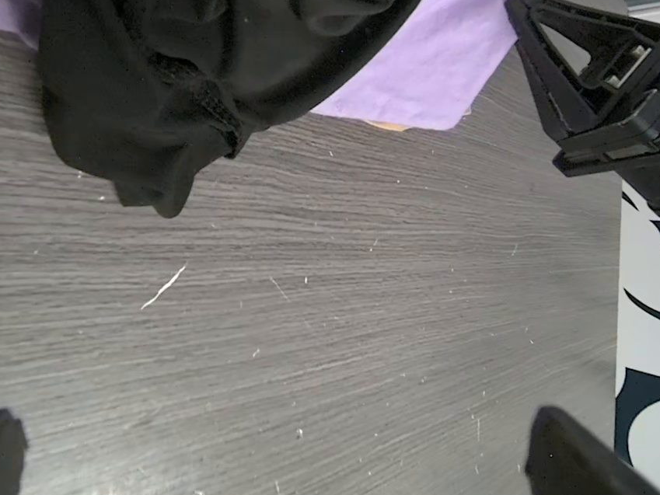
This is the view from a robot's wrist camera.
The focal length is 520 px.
pixel (455, 11) further than 10 centimeters from cam
(yes/no)

yes

What distance separates pixel (529, 350) from the camera in centimeters?

about 51.8 centimeters

Is pixel (246, 166) farther from the camera than the cloth located at (432, 54)? (yes/no)

no

Determine the distance from pixel (491, 331) to the cloth located at (432, 54). In centimeters, please.

about 24.0 centimeters

Depth of pixel (41, 443) from the viewer in centimeters?

about 17.9 centimeters

